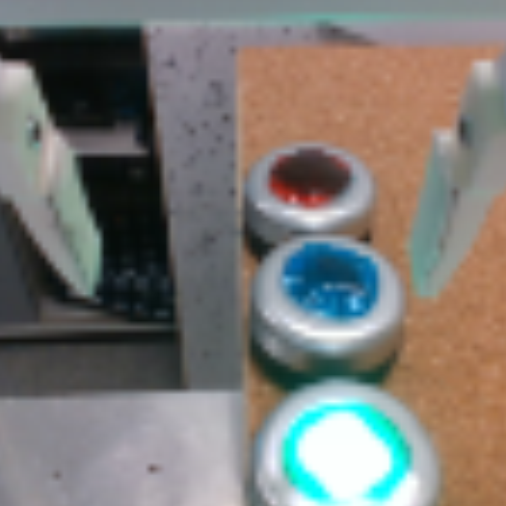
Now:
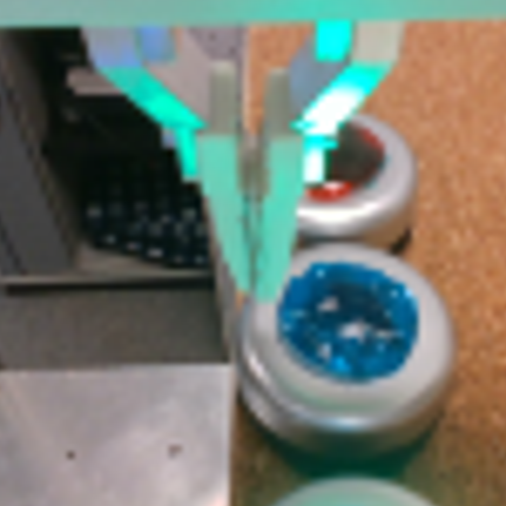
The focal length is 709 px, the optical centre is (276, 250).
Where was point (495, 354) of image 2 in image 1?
[434, 318]
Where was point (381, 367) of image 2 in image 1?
[354, 311]
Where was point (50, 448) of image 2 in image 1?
[37, 469]
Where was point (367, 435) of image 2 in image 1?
[345, 357]
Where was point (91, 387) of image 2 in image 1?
[75, 413]
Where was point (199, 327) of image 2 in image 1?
[160, 378]
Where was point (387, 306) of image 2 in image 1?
[358, 272]
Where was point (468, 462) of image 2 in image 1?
[416, 387]
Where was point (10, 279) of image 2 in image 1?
out of view
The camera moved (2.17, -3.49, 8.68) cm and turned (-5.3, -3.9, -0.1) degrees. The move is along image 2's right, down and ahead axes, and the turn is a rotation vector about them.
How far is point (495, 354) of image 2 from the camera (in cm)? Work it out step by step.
Match in image 1: (434, 318)
Lens distortion: small
With the camera's turn undone = (434, 318) rotated by (5.3, 3.9, 0.1) degrees = (485, 253)
Disparity in y = 253 − 354 = -101 px
Pixels from centre = 253 − 250 = 3 px
Depth = (focal length × move down − pixels from centre × move ahead) ÷ disparity = (709 × (-3.49) − 3 × 8.68) ÷ (-101) = (-2474.41 − 26.04) ÷ (-101) = -2500.45 ÷ (-101) = 24.8 cm
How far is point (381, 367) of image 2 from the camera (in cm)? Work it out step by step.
Match in image 1: (354, 311)
Lens distortion: small
With the camera's turn undone = (354, 311) rotated by (5.3, 3.9, 0.1) degrees = (403, 246)
Disparity in y = 246 − 367 = -121 px
Pixels from centre = 246 − 250 = -4 px
Depth = (focal length × move down − pixels from centre × move ahead) ÷ disparity = (709 × (-3.49) − (-4) × 8.68) ÷ (-121) = (-2474.41 − (-34.72)) ÷ (-121) = -2439.69 ÷ (-121) = 20.2 cm
